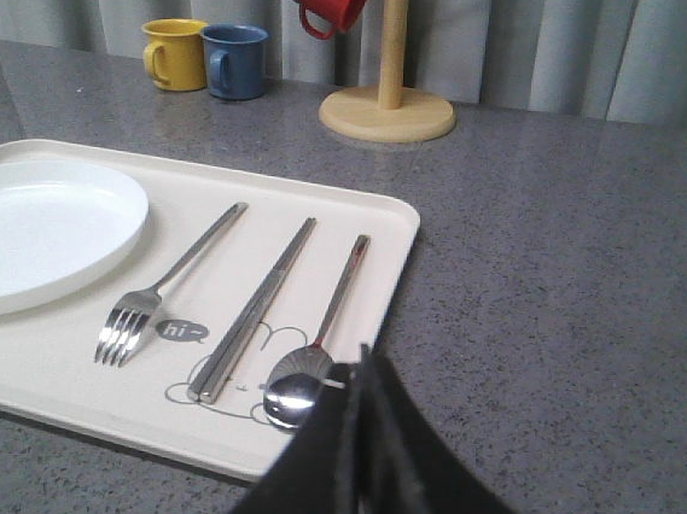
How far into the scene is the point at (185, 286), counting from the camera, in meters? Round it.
0.38 meters
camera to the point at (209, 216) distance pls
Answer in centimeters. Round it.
46 centimeters
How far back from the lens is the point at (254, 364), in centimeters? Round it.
33 centimeters
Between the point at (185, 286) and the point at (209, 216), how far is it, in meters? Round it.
0.09 meters
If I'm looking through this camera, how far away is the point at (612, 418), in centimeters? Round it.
31 centimeters
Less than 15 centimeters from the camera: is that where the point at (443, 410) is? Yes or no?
no
